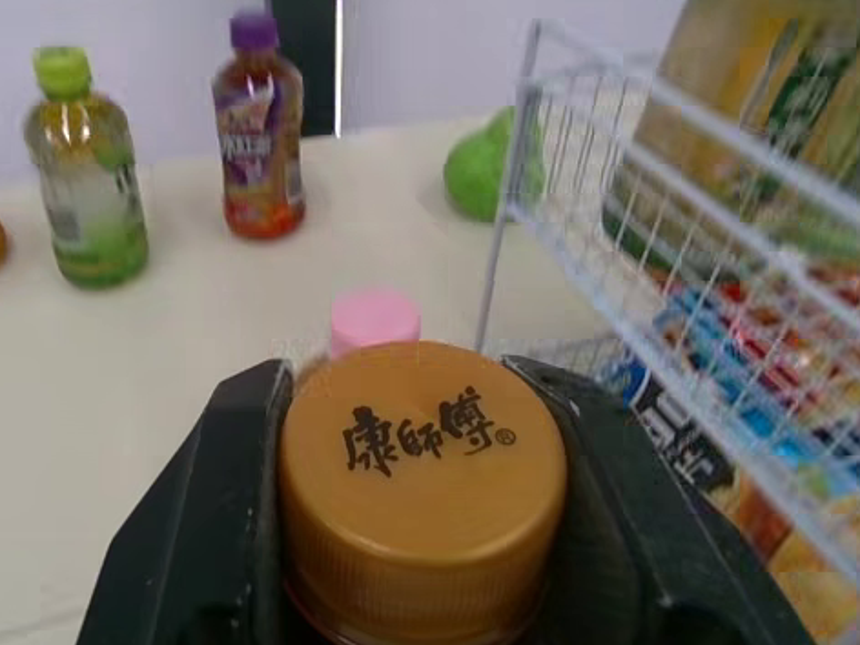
Please work out how wide the purple-capped bottle is. Use cm. Tell me briefly.
Answer: Measured across, the purple-capped bottle comes to 5.7 cm.
Estimate the physical length of the purple-capped bottle from the picture. Use cm. Use a full sentence.
Answer: In the real world, the longest dimension of the purple-capped bottle is about 15.8 cm.
Can you tell me which is farther away, the purple-capped bottle or the gold-brown cap? Use a full sentence.
Answer: Of the purple-capped bottle and the gold-brown cap, the more remote from the camera is the purple-capped bottle.
